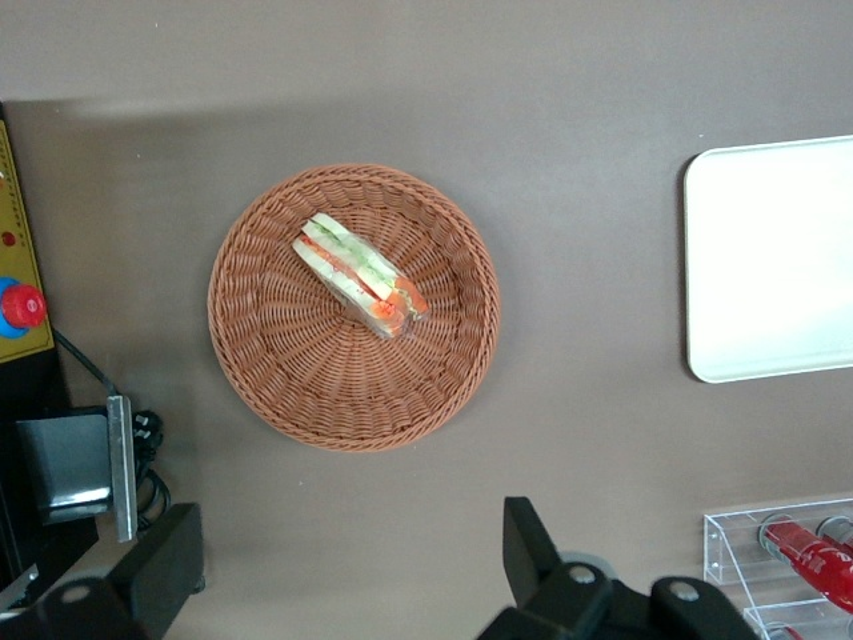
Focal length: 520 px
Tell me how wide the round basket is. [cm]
29.3

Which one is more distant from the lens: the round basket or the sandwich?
round basket

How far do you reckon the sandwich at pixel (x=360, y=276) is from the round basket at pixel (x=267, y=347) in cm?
16.8

